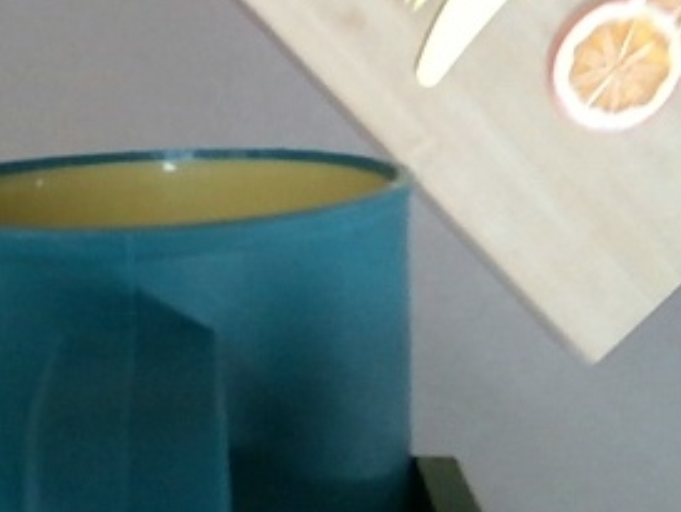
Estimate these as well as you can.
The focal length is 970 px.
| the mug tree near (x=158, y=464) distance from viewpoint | Not in frame. |
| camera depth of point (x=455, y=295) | 0.477 meters. |
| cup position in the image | (x=145, y=448) |
